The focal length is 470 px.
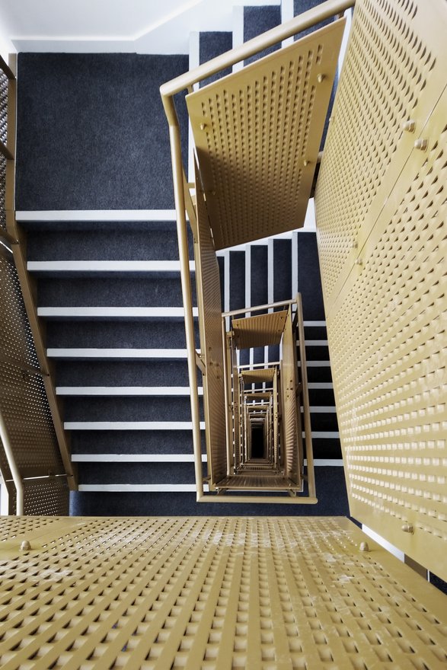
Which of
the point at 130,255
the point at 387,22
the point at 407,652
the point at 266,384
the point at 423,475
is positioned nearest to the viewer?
the point at 407,652

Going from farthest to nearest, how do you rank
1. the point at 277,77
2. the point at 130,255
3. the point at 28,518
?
the point at 130,255 → the point at 277,77 → the point at 28,518

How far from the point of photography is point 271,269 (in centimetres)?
532

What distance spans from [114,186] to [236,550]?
10.1 feet

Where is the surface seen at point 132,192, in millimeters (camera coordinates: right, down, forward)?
(-677, -1058, 3510)

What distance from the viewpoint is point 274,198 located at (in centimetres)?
257

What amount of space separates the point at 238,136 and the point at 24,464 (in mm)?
2485

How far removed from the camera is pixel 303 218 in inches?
113

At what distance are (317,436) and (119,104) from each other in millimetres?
3236

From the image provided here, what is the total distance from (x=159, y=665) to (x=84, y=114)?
12.7 feet

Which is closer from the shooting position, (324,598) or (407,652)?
(407,652)

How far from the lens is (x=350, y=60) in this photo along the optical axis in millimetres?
1444

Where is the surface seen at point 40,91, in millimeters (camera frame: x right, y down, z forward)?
(-1423, -1894, 3688)

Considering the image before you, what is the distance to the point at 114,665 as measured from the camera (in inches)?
21.5

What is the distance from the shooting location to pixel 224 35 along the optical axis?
3926 mm

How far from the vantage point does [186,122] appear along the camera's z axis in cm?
372

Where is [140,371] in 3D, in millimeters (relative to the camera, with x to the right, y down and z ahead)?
(-674, 300, 3850)

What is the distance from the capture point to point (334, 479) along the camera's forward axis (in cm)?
438

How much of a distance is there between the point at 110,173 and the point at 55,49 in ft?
4.01

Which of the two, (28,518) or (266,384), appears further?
(266,384)

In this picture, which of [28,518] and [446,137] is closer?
[446,137]

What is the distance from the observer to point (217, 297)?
363 cm

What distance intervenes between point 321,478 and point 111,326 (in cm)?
236
